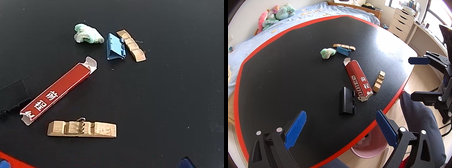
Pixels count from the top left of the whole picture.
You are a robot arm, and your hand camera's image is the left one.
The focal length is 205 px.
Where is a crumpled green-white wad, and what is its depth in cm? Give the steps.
Pixel: (88, 34)
Edges: (75, 33), (100, 34)
Apparent size = √((100 - 75)² + (34 - 33)²) = 25 px
Real size ≈ 3.0 cm
Depth = focal length · real size / apparent size = 205 · 3.0 / 25 = 24.6 cm
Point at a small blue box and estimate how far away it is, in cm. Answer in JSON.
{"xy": [115, 47], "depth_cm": 22.4}
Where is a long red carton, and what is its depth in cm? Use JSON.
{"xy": [57, 93], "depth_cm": 18.6}
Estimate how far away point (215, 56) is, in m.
0.221
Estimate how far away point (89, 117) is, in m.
0.185
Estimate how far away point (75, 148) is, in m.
0.169
